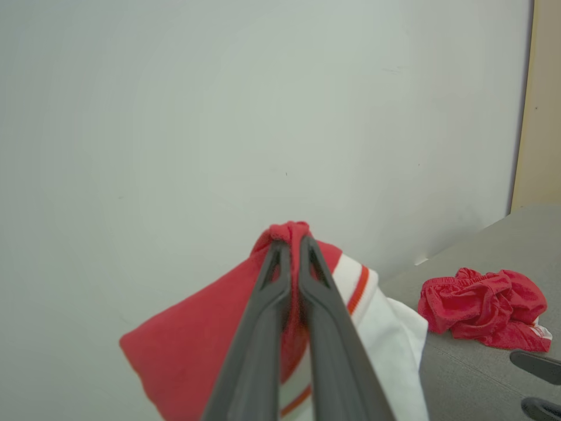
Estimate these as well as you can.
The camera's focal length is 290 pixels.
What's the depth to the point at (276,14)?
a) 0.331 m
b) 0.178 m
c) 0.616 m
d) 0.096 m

c) 0.616 m

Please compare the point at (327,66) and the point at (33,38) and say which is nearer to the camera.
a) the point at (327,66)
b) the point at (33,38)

b) the point at (33,38)

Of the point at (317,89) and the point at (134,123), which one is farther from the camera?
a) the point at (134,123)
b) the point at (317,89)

b) the point at (317,89)

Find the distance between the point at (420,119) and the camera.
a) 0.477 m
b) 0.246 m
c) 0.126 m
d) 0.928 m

d) 0.928 m

